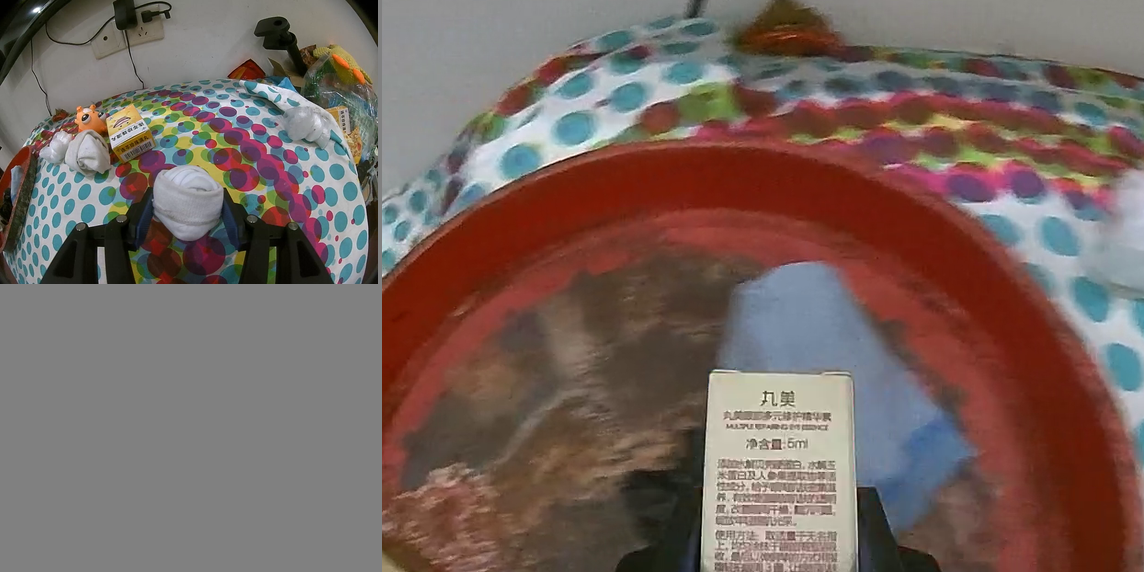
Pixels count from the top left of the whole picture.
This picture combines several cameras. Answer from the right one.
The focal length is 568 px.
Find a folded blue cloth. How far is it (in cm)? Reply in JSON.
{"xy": [828, 344], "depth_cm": 18.2}
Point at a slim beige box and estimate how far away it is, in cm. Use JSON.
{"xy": [779, 528], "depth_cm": 9.9}
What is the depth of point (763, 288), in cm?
18.6
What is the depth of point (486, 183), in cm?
26.6
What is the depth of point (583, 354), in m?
0.231
